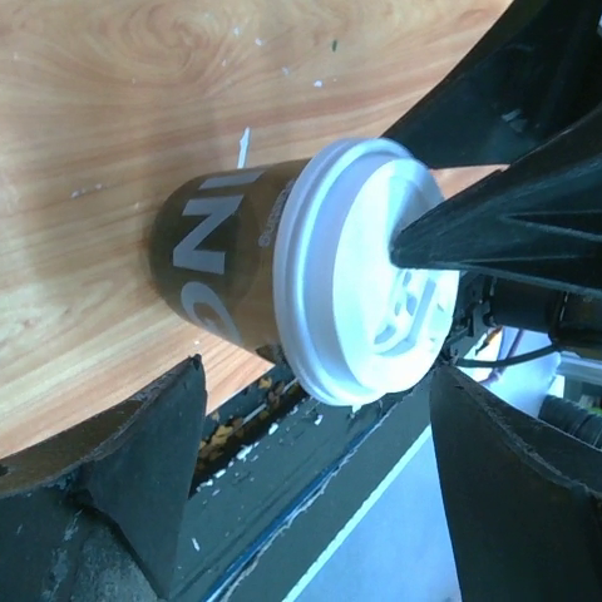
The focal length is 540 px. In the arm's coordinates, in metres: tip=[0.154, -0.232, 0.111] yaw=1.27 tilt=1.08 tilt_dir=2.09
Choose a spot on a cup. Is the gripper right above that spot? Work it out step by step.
Cup: pixel (274, 270)
Spot straight below the gripper: (108, 316)
Gap right in the image: about 0.001 m
Gap up in the image: about 0.026 m
Image right, in the arm's axes = (cos(yaw), sin(yaw)) = (cos(1.27), sin(1.27)) = (0.296, 0.955)
Image up, in the arm's axes = (-sin(yaw), cos(yaw)) = (-0.955, 0.296)
Move = gap right * image right + gap up * image up = 0.001 * (0.296, 0.955) + 0.026 * (-0.955, 0.296) = (-0.025, 0.009) m
New position = tip + move = (0.154, -0.232) + (-0.025, 0.009) = (0.129, -0.223) m
Length of the move = sqrt((-0.025)^2 + 0.009^2) = 0.027 m
Lined up (within 0.02 m)? 0.027 >= 0.02, so no
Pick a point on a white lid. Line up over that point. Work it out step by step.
White lid: pixel (373, 306)
Spot straight below the gripper: (108, 316)
Gap right in the image: about 0.028 m
Gap up in the image: about 0.014 m
Image right, in the arm's axes = (cos(yaw), sin(yaw)) = (cos(1.27), sin(1.27)) = (0.296, 0.955)
Image up, in the arm's axes = (-sin(yaw), cos(yaw)) = (-0.955, 0.296)
Move = gap right * image right + gap up * image up = 0.028 * (0.296, 0.955) + 0.014 * (-0.955, 0.296) = (-0.005, 0.031) m
New position = tip + move = (0.154, -0.232) + (-0.005, 0.031) = (0.149, -0.201) m
Length of the move = sqrt((-0.005)^2 + 0.031^2) = 0.031 m
Lined up before moving (within 0.02 m)? 0.031 >= 0.02, so no
